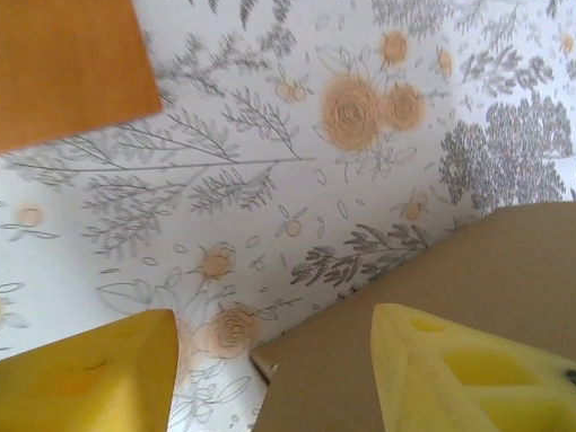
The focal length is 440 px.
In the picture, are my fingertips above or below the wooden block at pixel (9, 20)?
Below.
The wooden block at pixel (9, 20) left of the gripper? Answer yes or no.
Yes.
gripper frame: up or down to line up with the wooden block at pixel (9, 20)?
Up.
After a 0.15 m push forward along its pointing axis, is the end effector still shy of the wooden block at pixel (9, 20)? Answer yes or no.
No.
